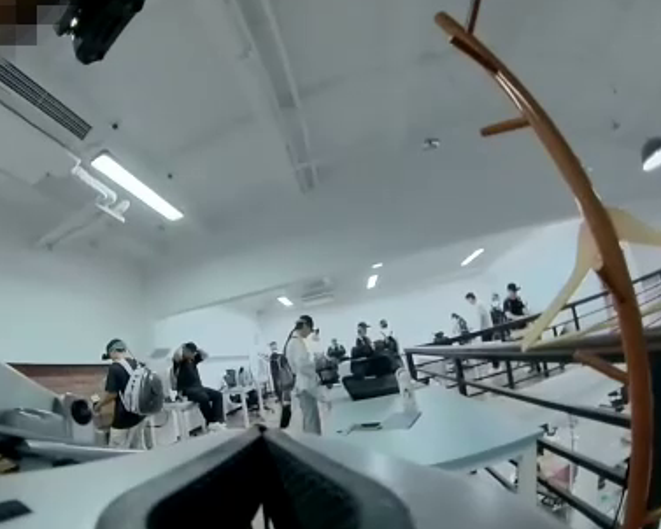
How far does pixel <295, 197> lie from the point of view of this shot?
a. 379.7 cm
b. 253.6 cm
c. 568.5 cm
a.
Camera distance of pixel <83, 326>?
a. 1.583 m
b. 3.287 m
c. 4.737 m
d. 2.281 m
d.
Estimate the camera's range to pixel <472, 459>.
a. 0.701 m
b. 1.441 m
a.
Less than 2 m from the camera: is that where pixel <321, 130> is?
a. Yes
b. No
b.
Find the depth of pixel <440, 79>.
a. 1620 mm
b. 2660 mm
b.
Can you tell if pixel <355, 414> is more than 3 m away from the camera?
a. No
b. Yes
a.
